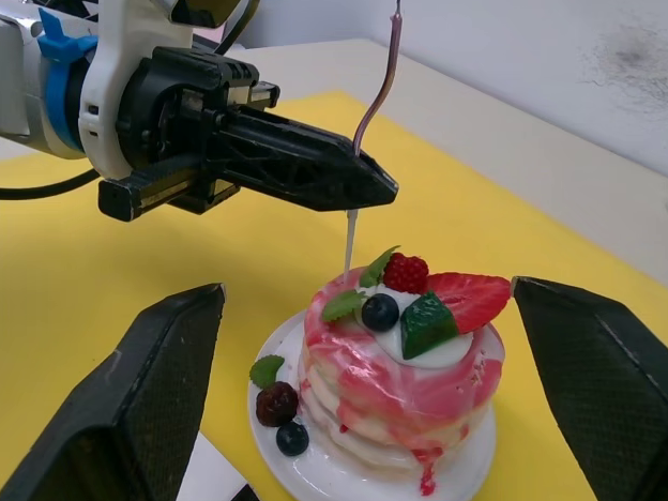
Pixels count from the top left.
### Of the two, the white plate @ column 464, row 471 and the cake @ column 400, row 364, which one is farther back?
the white plate

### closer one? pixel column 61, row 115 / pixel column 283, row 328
pixel column 61, row 115

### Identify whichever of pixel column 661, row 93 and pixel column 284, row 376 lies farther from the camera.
pixel column 661, row 93

